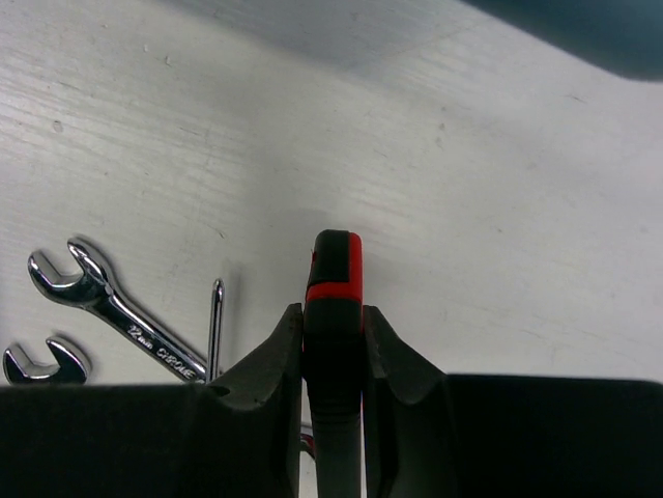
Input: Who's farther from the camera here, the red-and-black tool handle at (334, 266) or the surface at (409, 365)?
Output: red-and-black tool handle at (334, 266)
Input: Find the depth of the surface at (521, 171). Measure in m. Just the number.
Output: 0.150
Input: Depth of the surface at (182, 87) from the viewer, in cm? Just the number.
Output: 12.4
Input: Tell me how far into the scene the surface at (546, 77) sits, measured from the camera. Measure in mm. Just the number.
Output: 136
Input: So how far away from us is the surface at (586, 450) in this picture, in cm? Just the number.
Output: 3.1
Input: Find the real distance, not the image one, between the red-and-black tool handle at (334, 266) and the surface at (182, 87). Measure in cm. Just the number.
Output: 7.2
